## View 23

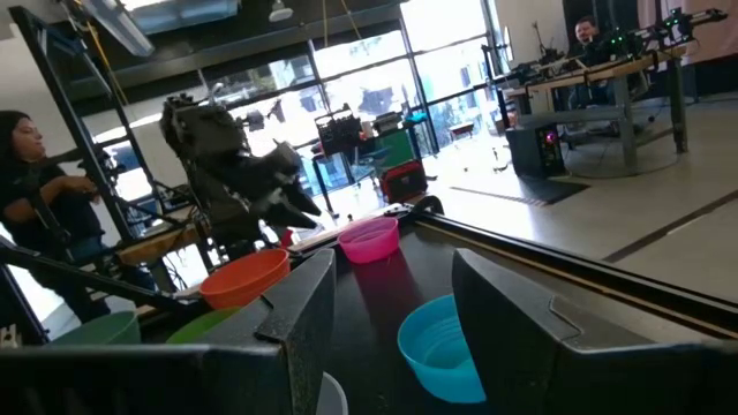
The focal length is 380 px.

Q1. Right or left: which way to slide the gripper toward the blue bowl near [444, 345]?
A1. Relative to my fingers, the blue bowl near [444, 345] is on my right.

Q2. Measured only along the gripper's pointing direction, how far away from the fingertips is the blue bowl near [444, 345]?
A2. The axial distance from the jaws to the blue bowl near [444, 345] is 208 mm.

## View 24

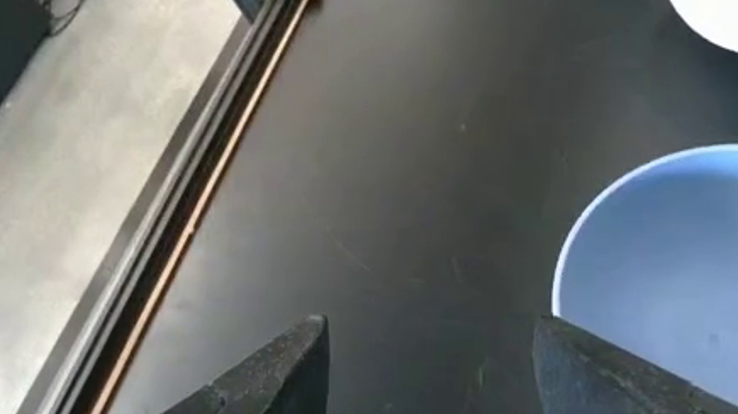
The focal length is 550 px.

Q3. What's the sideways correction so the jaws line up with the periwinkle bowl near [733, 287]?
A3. The sideways correction needed to align the end effector with the periwinkle bowl near [733, 287] is 172 mm right.

